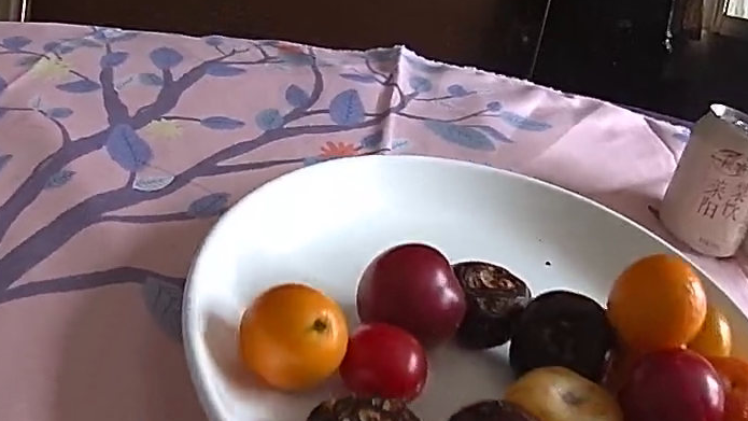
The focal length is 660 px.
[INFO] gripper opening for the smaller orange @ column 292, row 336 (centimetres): 3.5
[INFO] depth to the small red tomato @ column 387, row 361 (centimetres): 21.7
